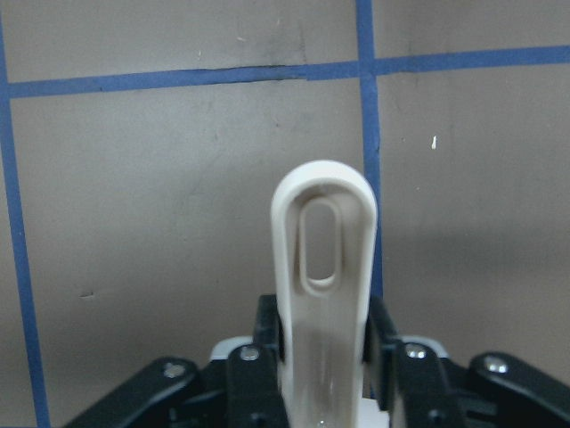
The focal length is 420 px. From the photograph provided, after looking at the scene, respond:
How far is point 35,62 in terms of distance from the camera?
10.52 inches

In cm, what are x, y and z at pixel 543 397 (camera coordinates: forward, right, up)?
(9.0, 5.5, -4.0)

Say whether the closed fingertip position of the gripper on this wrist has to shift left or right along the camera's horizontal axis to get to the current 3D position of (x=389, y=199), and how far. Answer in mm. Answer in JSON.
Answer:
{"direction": "right", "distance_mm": 50}

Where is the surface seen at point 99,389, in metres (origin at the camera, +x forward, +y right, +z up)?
(0.291, -0.135, -0.123)

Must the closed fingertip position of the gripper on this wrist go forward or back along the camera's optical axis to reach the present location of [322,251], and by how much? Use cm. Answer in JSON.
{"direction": "forward", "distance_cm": 11.1}

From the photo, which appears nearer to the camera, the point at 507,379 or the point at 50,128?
the point at 507,379

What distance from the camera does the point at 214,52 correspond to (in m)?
0.26

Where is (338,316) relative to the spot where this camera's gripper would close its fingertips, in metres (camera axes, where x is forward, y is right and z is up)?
(-0.003, 0.006, 0.000)

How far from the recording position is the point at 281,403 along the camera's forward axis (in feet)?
0.27

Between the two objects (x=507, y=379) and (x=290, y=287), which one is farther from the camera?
(x=290, y=287)

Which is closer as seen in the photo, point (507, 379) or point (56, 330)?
point (507, 379)

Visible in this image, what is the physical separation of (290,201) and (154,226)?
0.17 m

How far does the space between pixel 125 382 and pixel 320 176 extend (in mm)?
77

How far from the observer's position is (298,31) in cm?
25.5

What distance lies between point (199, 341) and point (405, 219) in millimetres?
159

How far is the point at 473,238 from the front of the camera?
0.26 metres

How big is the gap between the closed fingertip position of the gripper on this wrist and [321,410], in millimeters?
49

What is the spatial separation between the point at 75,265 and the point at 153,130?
4.19 inches

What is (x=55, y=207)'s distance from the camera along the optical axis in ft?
0.91

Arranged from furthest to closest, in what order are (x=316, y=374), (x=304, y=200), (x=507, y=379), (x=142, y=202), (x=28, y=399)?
(x=28, y=399), (x=142, y=202), (x=316, y=374), (x=304, y=200), (x=507, y=379)

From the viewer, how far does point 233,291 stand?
277 mm

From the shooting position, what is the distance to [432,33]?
9.88 inches

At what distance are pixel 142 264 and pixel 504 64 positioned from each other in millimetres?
261

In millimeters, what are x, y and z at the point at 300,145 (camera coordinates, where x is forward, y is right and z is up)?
(263, 5, 43)

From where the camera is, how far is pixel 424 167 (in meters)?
0.26

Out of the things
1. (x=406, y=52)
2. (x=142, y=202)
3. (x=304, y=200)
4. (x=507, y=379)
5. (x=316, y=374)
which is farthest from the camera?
(x=142, y=202)

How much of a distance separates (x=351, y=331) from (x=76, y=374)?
0.759ft
